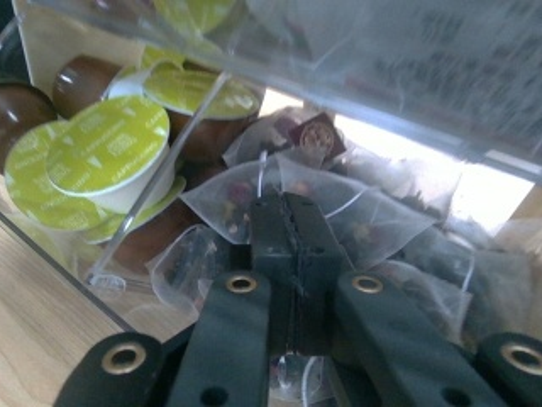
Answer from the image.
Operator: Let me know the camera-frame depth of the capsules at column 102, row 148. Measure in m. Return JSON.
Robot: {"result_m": 0.141}
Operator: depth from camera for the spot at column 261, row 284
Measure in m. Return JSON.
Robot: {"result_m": 0.070}
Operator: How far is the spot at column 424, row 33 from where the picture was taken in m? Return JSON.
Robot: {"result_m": 0.068}
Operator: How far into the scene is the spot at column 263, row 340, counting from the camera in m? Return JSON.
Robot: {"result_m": 0.056}
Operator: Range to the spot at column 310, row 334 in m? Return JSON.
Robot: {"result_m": 0.081}
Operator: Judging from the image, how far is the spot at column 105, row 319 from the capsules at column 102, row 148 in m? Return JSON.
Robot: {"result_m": 0.100}
